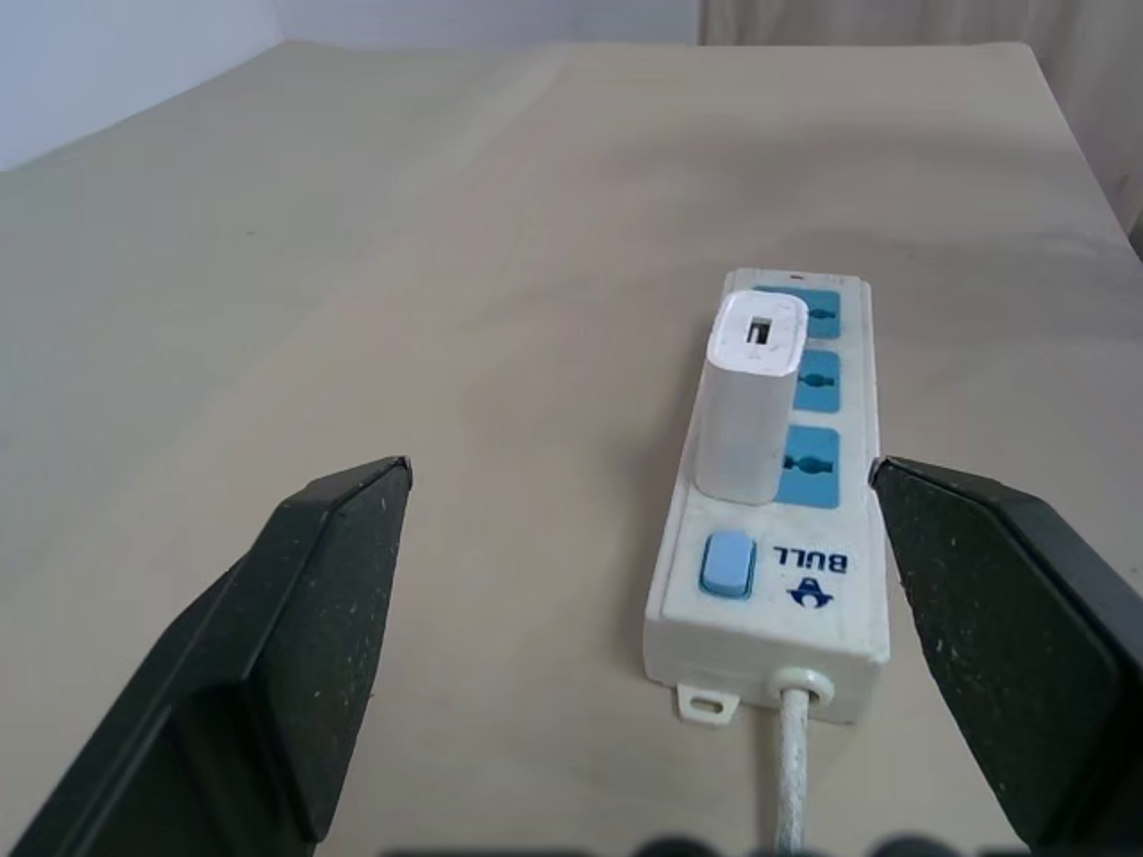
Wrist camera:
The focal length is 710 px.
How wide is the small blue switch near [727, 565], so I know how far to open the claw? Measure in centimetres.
1.2 cm or so.
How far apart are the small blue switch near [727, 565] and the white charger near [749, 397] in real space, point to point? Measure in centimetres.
roughly 4.0 cm
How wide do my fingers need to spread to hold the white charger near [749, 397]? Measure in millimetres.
Somewhere near 22 mm.
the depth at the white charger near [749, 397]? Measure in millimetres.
162 mm, roughly.
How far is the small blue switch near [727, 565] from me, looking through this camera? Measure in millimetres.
I'd estimate 166 mm.
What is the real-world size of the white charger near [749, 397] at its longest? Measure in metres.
It's about 0.053 m long.
